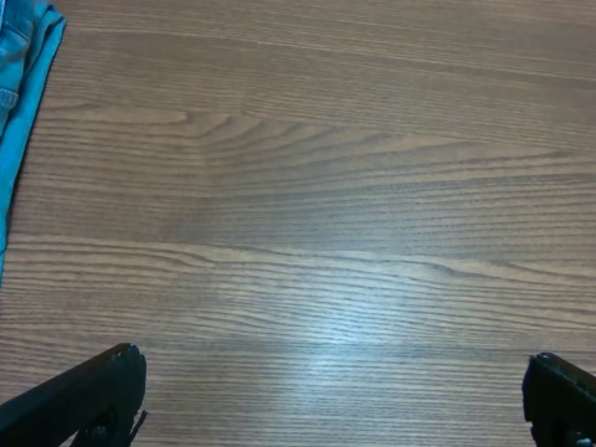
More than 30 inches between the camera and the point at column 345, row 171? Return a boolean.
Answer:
false
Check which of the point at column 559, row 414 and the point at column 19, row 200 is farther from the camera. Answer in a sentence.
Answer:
The point at column 19, row 200 is further.
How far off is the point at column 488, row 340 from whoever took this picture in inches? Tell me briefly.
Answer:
Close to 12.2 inches.
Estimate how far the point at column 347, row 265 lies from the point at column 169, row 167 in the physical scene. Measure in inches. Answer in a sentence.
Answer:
It comes to 6.7 inches.
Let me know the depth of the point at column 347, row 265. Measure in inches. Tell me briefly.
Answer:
Maybe 12.8 inches.
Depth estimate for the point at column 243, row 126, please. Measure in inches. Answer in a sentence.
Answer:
I'd estimate 14.5 inches.
